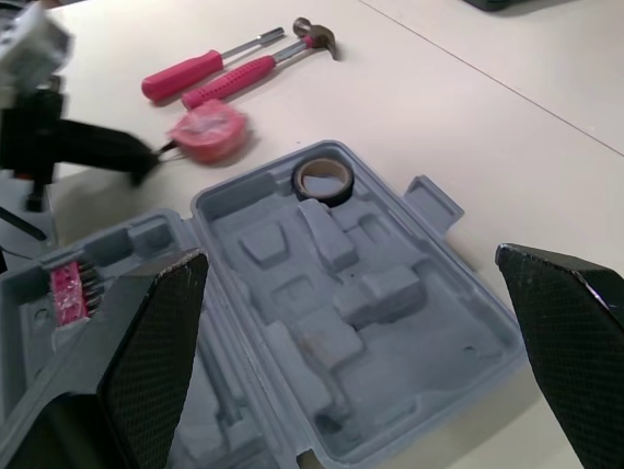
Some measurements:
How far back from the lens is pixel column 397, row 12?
Around 19.4 inches
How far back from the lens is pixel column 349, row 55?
Around 17.3 inches
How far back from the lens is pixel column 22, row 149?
Around 10.8 inches
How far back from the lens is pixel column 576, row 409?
Around 2.9 inches
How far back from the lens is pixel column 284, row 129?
Around 14.4 inches
